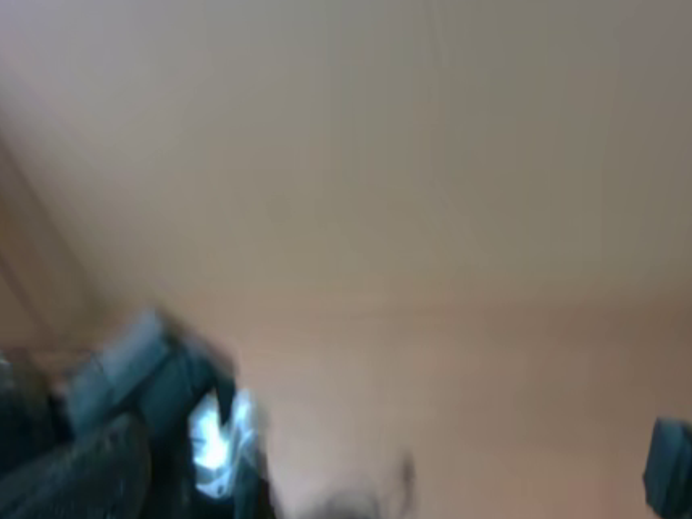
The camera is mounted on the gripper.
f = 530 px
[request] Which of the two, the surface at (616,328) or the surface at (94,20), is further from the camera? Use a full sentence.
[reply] Of the surface at (616,328) and the surface at (94,20), the camera is farther from the surface at (94,20).
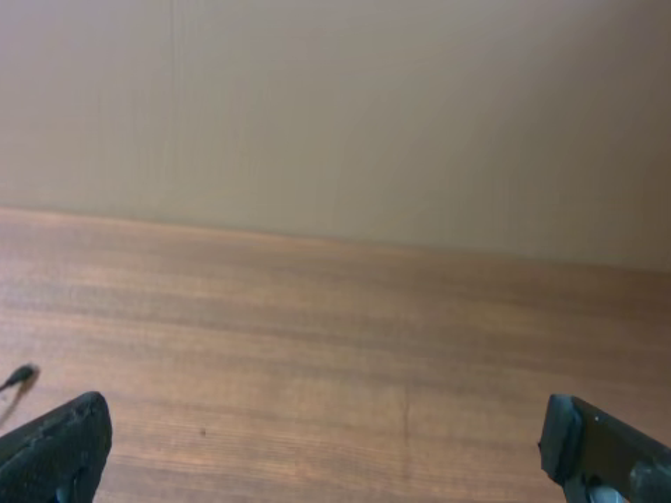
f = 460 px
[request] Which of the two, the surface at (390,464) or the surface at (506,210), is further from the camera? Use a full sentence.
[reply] Of the surface at (390,464) and the surface at (506,210), the camera is farther from the surface at (506,210).
